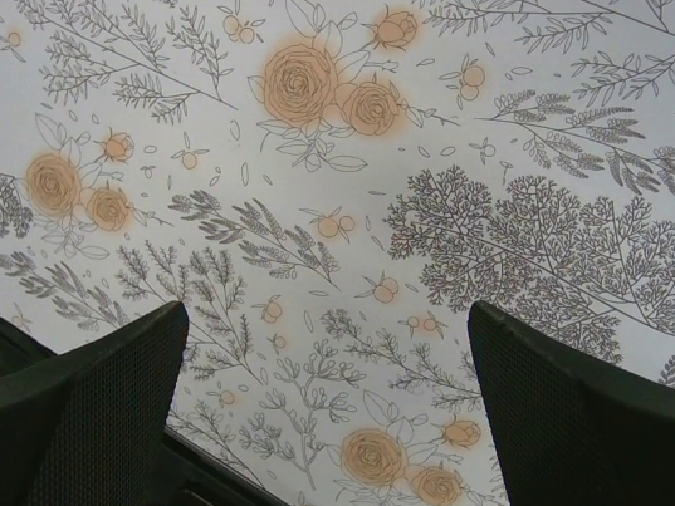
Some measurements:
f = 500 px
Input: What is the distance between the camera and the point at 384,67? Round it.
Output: 25 cm or so.
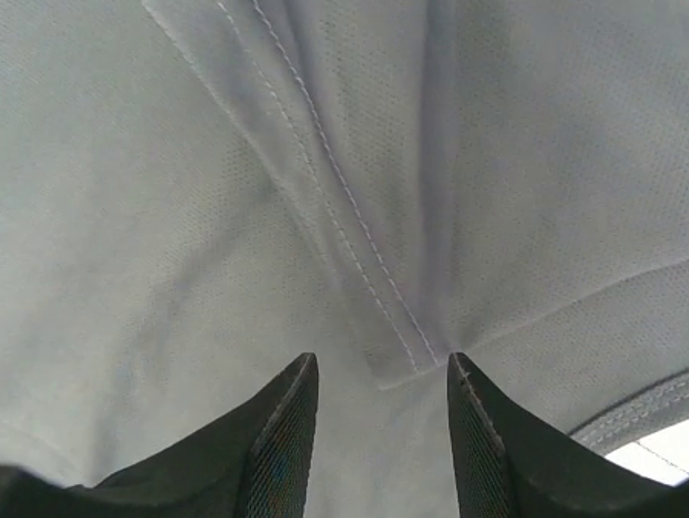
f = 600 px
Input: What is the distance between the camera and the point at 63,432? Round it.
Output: 22 cm or so.
